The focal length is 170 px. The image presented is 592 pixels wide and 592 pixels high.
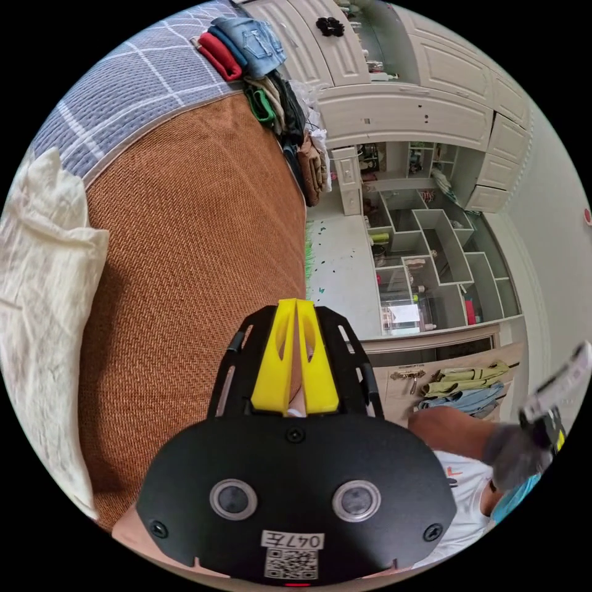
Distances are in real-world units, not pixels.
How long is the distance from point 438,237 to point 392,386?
360.1 centimetres

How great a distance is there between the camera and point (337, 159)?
206.1cm

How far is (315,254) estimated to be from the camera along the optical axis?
3309mm

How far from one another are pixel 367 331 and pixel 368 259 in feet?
4.12

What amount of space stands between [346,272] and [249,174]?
2.56m

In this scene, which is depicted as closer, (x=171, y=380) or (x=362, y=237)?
(x=171, y=380)

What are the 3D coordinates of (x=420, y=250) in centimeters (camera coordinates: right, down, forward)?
(251.3, -103.9, 291.1)

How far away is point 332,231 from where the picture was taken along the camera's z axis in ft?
10.96

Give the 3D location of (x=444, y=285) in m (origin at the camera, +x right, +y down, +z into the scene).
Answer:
(2.578, -0.268, 2.370)

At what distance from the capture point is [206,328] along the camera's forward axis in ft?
1.31

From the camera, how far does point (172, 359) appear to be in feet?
0.96

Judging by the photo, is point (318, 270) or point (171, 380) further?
point (318, 270)

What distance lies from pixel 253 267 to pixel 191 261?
0.29m

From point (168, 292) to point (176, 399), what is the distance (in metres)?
0.22

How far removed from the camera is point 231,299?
19.90 inches

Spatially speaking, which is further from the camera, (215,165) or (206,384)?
(215,165)

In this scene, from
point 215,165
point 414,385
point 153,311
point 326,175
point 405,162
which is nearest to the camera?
point 153,311

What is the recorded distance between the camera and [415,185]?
2.97 meters

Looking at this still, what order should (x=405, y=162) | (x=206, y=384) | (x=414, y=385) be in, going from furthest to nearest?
(x=405, y=162) → (x=414, y=385) → (x=206, y=384)

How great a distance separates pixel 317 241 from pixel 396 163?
2731 millimetres

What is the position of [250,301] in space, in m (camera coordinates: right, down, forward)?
(-0.167, 0.002, 0.599)

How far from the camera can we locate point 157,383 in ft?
0.78

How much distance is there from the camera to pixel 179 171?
30.1 cm
